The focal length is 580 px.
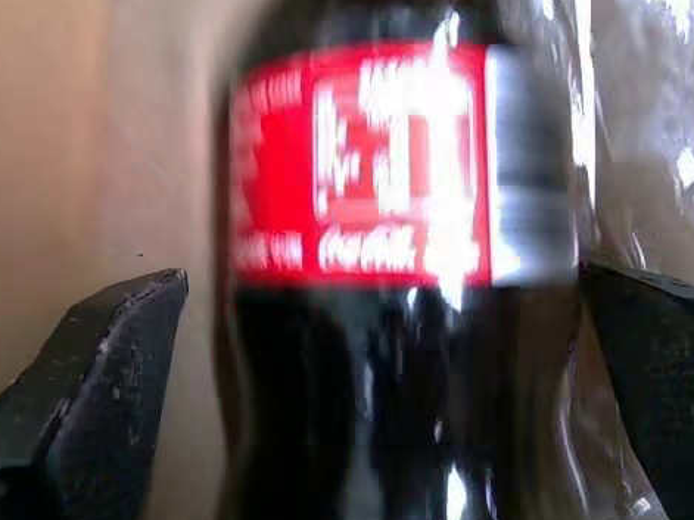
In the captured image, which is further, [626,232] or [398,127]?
[626,232]

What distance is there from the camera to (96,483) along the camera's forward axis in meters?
0.068

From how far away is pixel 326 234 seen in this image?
0.077 meters

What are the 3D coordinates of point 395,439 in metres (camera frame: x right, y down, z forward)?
(0.006, 0.023, 0.078)

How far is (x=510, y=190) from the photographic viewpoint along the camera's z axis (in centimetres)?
8.0

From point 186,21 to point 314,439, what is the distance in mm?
85

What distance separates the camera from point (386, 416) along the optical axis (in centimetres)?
7.8

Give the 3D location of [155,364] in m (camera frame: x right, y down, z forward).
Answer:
(-0.028, 0.015, 0.085)

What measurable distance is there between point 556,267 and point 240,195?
0.049m

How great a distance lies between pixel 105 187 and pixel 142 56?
0.089ft

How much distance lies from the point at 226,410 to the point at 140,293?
34 millimetres

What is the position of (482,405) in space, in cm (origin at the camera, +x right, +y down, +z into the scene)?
(1.8, 2.0, 8.0)

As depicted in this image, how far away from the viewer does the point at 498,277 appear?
3.15 inches

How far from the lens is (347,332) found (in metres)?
0.077

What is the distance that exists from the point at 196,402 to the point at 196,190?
1.58 inches

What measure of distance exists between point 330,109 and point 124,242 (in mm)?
50

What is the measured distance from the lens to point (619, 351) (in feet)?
0.295

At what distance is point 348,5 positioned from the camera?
0.280 ft

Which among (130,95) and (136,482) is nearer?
(136,482)

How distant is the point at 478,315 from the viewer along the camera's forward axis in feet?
0.259
